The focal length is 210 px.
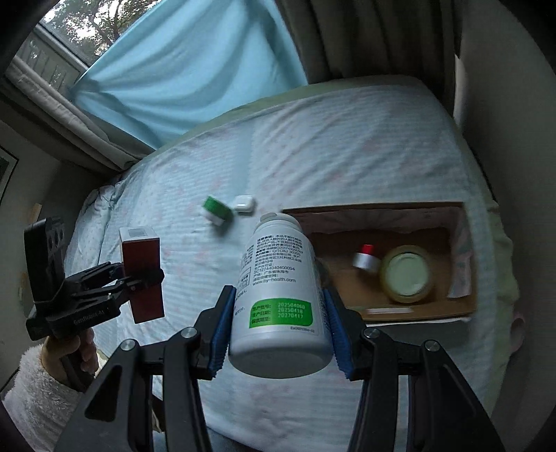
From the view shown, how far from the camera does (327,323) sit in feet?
0.309

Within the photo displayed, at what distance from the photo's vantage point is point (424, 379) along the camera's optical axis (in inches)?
2.00

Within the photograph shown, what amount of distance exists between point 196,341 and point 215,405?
44.1cm

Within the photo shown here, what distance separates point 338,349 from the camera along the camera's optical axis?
8.2cm

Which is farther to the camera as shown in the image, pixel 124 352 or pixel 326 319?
pixel 326 319

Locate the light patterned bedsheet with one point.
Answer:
(348, 156)

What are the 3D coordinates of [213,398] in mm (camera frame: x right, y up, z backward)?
(-139, -359, -347)

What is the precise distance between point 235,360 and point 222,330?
0.65 inches

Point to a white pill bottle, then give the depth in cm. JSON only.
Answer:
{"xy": [278, 296], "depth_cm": 9.3}

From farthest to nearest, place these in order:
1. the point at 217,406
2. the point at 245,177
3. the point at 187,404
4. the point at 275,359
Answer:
the point at 245,177 > the point at 217,406 > the point at 275,359 > the point at 187,404

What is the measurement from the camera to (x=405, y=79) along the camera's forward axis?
1.517 ft

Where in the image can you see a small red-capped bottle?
[365,259]

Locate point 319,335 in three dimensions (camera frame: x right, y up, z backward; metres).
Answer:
(0.018, -0.044, -0.083)

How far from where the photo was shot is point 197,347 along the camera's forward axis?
0.075 metres

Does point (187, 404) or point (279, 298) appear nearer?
point (187, 404)

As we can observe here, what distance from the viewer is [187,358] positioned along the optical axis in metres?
0.065

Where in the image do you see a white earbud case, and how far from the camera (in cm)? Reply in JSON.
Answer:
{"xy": [243, 204], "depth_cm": 47.6}

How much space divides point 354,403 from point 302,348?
35.2 cm

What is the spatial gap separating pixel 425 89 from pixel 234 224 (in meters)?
0.708

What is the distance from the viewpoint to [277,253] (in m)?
0.116

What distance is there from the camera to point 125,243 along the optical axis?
18.1 centimetres

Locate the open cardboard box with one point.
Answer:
(417, 313)

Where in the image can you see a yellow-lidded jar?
[407,275]
